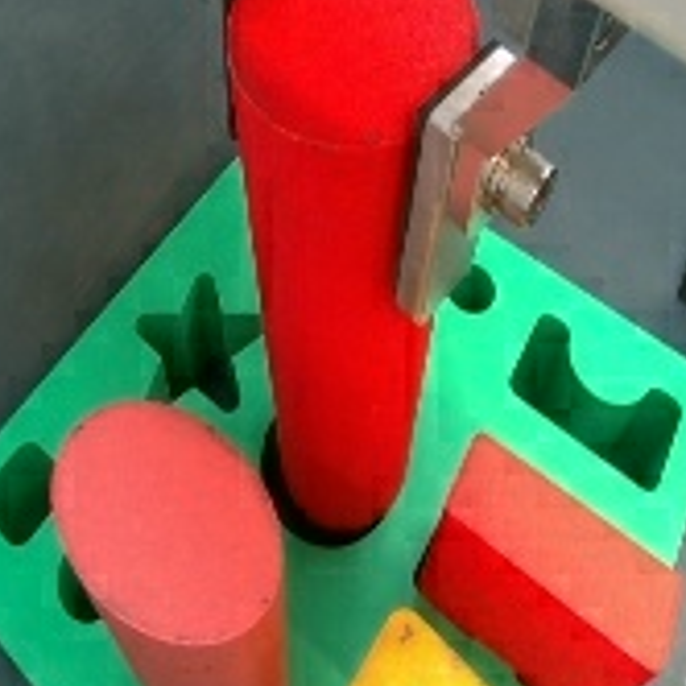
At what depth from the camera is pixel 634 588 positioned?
0.18 metres

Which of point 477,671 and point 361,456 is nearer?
point 361,456

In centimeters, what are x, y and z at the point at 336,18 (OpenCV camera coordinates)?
(-0.1, -4.8, 12.6)

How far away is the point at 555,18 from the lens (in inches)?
3.68

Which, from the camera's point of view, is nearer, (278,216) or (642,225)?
(278,216)

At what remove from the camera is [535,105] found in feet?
0.34

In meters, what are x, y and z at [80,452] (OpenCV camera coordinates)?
(-0.057, 0.018, 0.137)

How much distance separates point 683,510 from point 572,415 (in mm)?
52

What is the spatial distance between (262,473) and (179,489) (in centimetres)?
11.0

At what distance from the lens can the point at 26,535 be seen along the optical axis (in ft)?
0.87

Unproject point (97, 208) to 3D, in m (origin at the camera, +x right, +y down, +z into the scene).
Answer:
(-0.120, -0.049, 0.305)

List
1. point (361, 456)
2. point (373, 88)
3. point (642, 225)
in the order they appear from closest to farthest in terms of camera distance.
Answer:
point (373, 88) < point (361, 456) < point (642, 225)

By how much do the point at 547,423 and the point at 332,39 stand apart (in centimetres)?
17.8

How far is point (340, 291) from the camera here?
13.7cm

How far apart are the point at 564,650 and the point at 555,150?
0.28 metres

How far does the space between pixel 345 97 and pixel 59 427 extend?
7.32 inches

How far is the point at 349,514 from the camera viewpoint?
226mm

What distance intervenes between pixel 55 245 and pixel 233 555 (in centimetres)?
20.8

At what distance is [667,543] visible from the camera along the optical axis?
24.6 centimetres

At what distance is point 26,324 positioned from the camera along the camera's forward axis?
0.931 ft

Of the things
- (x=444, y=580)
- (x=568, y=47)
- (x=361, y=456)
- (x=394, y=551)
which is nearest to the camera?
(x=568, y=47)

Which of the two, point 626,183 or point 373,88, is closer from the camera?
point 373,88

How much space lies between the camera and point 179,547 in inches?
5.10
